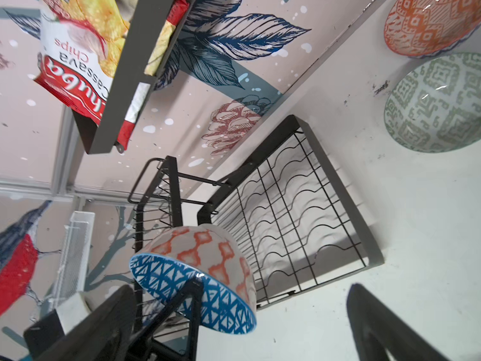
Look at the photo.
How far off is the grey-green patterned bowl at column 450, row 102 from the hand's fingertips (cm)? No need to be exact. 38 centimeters
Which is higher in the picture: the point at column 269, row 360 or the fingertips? the fingertips
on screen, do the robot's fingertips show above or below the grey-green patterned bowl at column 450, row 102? below
